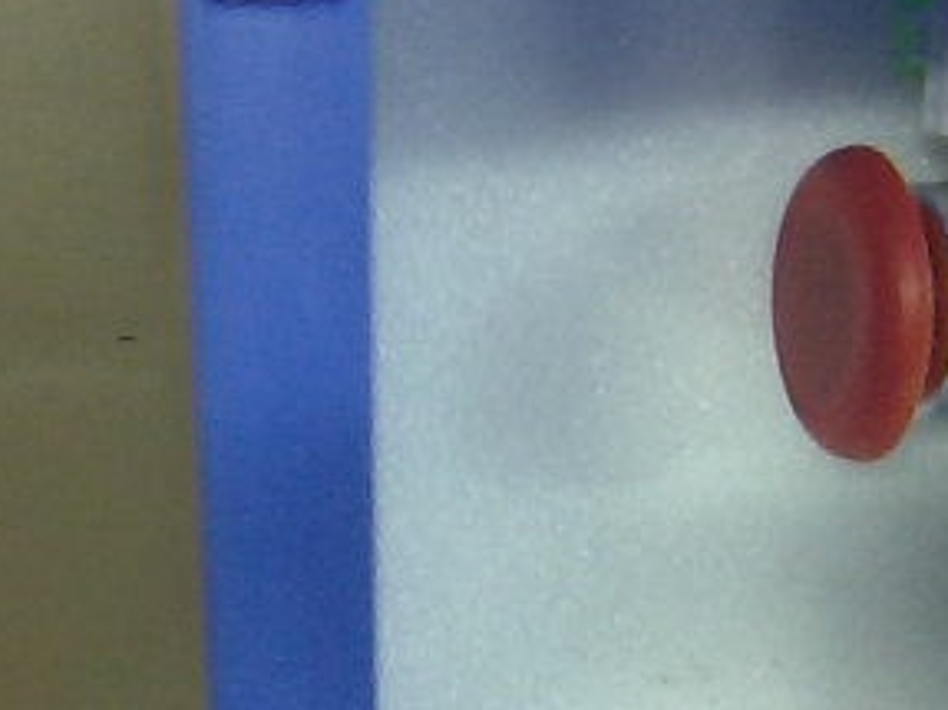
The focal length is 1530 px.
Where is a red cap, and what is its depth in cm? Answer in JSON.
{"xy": [867, 308], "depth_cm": 18.0}
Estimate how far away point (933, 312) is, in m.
0.18
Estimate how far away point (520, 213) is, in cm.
21.4
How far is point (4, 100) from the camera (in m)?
0.22
